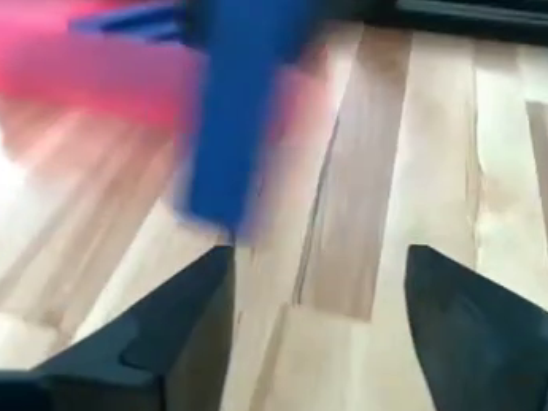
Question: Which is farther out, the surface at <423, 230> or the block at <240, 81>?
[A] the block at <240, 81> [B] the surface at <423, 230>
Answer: B

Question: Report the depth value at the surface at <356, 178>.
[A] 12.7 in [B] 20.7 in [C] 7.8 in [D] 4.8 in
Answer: A

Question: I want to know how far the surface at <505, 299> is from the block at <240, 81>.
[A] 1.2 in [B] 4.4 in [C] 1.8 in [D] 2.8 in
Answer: D

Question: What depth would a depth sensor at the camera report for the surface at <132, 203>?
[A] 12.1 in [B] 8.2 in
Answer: A

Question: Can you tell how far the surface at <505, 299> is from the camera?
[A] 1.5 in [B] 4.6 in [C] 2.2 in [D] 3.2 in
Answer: D

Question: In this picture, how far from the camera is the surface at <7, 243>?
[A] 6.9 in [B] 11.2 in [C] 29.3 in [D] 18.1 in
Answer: B

